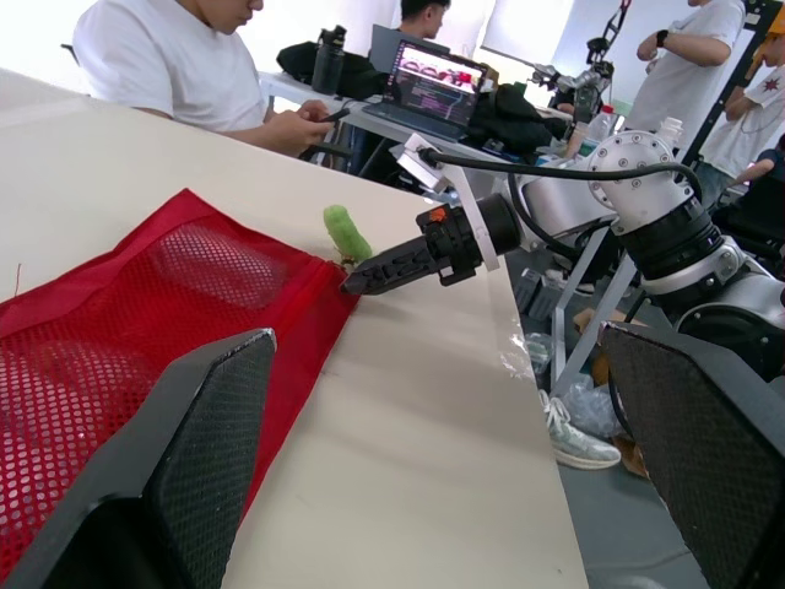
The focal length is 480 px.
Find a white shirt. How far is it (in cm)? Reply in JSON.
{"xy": [145, 54], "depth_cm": 81.6}
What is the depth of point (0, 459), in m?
0.189
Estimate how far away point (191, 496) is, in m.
0.064
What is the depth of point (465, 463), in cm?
28.6
